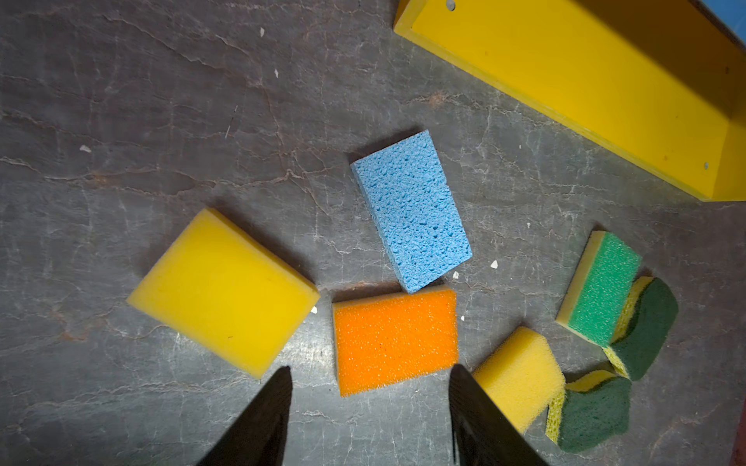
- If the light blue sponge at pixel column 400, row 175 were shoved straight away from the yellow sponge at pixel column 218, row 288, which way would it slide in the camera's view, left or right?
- Right.
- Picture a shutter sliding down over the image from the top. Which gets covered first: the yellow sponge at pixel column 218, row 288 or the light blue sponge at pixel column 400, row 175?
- The light blue sponge.
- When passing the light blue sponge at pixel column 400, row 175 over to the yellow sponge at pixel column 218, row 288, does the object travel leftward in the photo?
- Yes.
